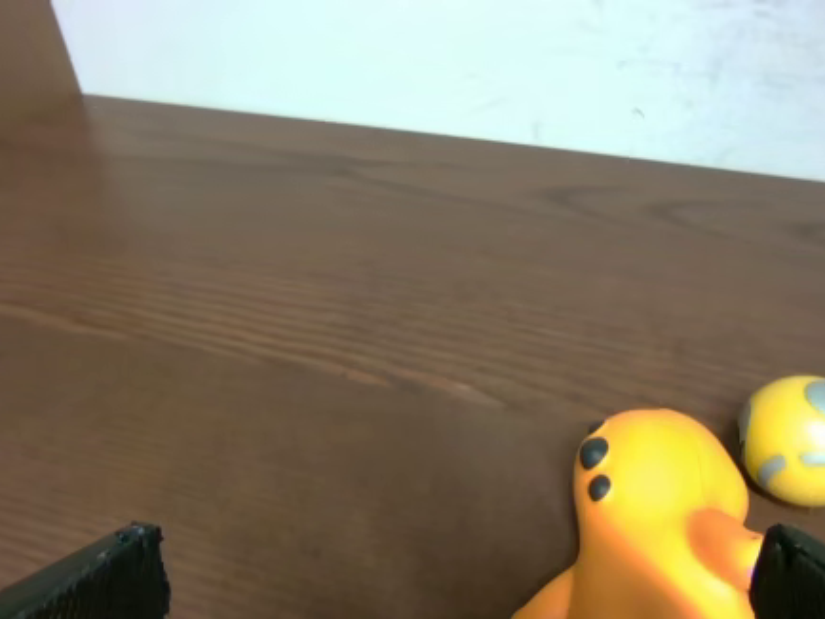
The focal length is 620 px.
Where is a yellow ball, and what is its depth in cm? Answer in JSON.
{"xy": [808, 424], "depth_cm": 25.5}
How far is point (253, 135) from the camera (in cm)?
59.4
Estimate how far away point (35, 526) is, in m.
0.26
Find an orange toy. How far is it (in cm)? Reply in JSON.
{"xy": [647, 606], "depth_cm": 18.8}
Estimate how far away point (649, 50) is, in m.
0.52
